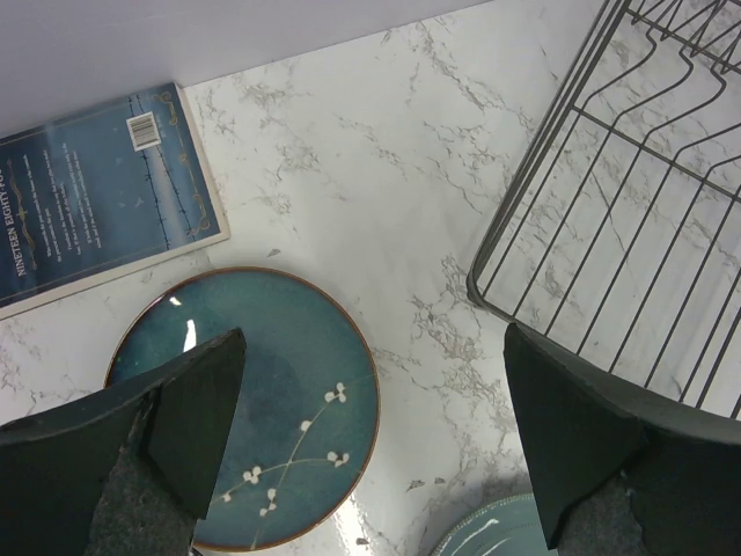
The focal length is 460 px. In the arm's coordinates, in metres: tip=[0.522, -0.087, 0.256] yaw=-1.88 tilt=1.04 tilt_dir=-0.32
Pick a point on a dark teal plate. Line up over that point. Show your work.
Dark teal plate: at (305, 428)
Spot straight below the gripper: (374, 348)
Offset right in the image ≈ -0.057 m
Offset up in the image ≈ -0.063 m
Image right, in the arm's axes = (cos(yaw), sin(yaw)) = (cos(-1.88), sin(-1.88)) = (-0.304, -0.953)
Image up, in the arm's axes = (-sin(yaw), cos(yaw)) = (0.953, -0.304)
Move = offset right * image right + offset up * image up = -0.057 * (-0.304, -0.953) + (-0.063) * (0.953, -0.304) = (-0.043, 0.073) m
Target = tip + move = (0.522, -0.087) + (-0.043, 0.073) = (0.479, -0.014) m
Length of the move = sqrt((-0.043)^2 + 0.073^2) = 0.085 m
Lined up before moving (within 0.02 m)? 0.085 >= 0.02, so no
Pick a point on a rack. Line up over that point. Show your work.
Rack: at (610, 248)
Spot straight below the gripper: (374, 348)
Offset right in the image ≈ 0.211 m
Offset up in the image ≈ 0.086 m
Image right, in the arm's axes = (cos(yaw), sin(yaw)) = (cos(-1.88), sin(-1.88)) = (-0.304, -0.953)
Image up, in the arm's axes = (-sin(yaw), cos(yaw)) = (0.953, -0.304)
Move = offset right * image right + offset up * image up = 0.211 * (-0.304, -0.953) + 0.086 * (0.953, -0.304) = (0.018, -0.227) m
Target = tip + move = (0.522, -0.087) + (0.018, -0.227) = (0.540, -0.314) m
Length of the move = sqrt(0.018^2 + (-0.227)^2) = 0.228 m
Lined up before moving (within 0.02 m)? 0.228 >= 0.02, so no
